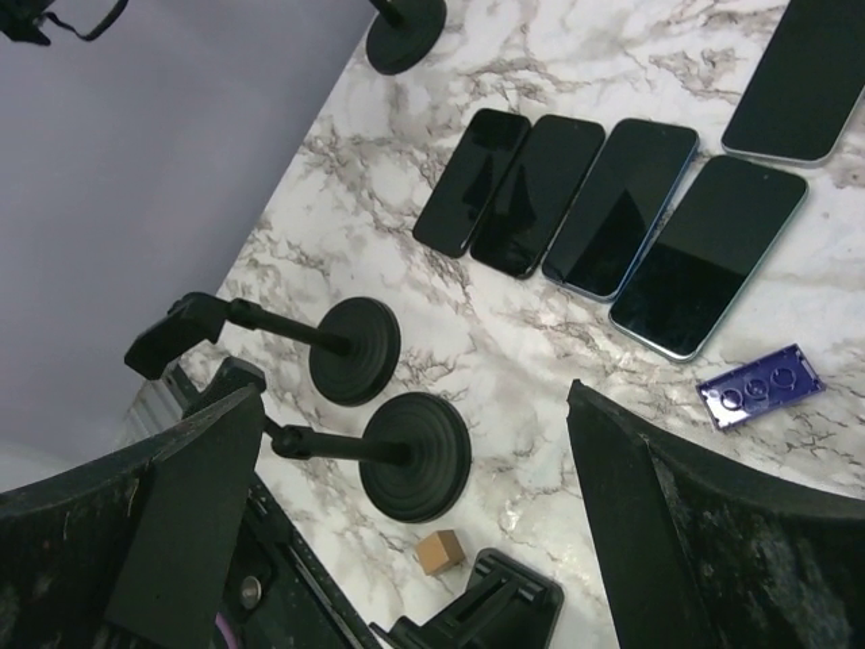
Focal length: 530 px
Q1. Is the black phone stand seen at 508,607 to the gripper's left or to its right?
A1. Right

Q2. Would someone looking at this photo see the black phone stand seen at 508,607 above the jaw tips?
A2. No

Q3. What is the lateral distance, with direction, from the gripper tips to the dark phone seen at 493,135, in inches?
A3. Right: 2.5 inches

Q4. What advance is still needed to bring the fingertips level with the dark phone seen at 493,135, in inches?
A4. ~15.2 inches

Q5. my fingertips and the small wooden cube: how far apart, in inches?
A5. ~11.8 inches

